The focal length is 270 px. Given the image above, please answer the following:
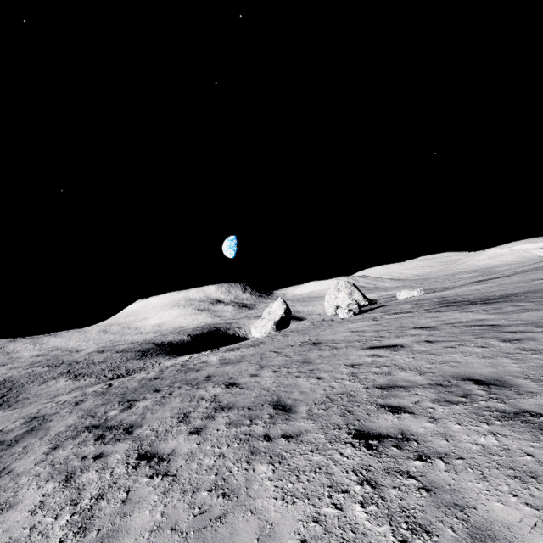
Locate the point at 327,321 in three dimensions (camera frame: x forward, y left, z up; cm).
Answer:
(2541, -528, -464)

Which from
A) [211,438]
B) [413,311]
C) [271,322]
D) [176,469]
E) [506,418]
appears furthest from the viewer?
[271,322]

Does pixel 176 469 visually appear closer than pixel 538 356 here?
Yes

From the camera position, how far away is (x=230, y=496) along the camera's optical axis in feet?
11.8

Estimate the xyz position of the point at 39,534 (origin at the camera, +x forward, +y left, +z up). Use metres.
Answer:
(3.69, 3.15, -3.58)

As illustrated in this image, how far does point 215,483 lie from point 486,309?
13.8 meters

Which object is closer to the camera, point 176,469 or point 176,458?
point 176,469

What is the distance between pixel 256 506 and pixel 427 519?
1.90 meters

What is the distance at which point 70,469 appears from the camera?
213 inches

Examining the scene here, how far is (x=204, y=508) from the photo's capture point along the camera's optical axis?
348cm

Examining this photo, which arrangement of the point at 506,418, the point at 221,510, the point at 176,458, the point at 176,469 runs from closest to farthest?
the point at 221,510 < the point at 506,418 < the point at 176,469 < the point at 176,458

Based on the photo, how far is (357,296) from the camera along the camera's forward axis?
42.9m

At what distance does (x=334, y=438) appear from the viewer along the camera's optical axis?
4.42 metres

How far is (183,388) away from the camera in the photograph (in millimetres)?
10242

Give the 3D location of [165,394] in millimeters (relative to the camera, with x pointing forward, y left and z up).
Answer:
(9766, 3830, -4440)

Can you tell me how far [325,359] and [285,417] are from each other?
463 cm

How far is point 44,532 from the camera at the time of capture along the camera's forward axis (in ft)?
12.2

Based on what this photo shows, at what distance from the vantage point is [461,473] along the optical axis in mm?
3186

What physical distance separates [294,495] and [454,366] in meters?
5.06

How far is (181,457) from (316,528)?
2898 millimetres

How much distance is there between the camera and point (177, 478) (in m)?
4.22

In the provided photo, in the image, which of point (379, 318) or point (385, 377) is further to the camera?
point (379, 318)

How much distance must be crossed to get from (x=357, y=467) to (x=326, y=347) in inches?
343
